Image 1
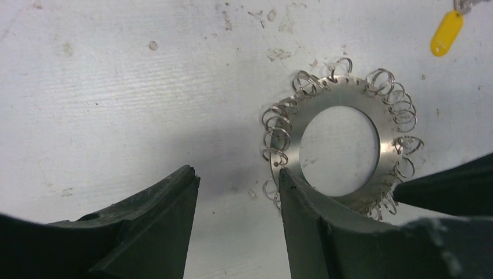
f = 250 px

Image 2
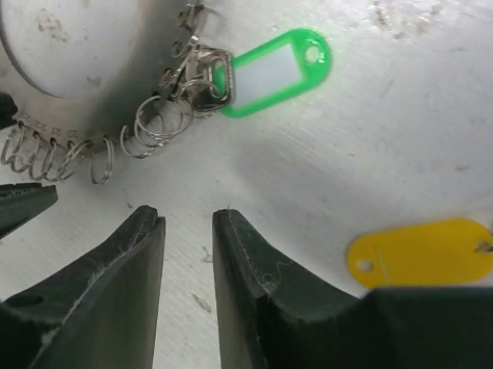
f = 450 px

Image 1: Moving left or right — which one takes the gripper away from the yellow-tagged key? left
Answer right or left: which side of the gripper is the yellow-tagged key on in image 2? right
